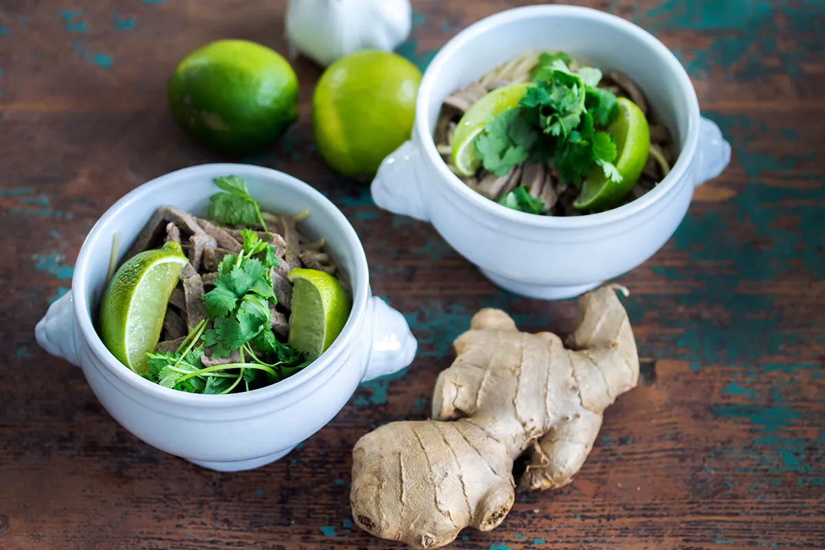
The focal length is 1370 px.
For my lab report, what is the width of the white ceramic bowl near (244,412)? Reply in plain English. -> It measures about 13.1 centimeters.
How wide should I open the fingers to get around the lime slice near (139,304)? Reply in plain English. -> My estimate is 2.7 centimeters.
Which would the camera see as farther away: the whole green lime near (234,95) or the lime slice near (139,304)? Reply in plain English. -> The farther one is the whole green lime.
